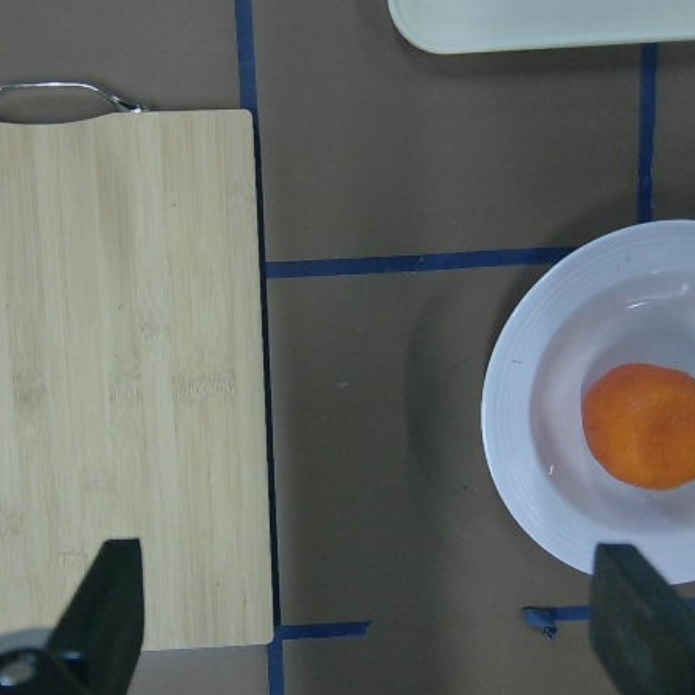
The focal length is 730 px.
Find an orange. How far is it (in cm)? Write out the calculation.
Position in the image: (651, 418)
Opposite edges: (652, 365), (652, 487)
Size in pixels = 487 - 365 = 122 px
Actual size ≈ 6.9 cm
Distance = focal length * actual size / size in pixels = 730 * 6.9 / 122 = 41.3 cm
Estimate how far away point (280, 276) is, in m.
0.45
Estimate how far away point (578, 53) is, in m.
0.43
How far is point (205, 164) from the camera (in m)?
0.43
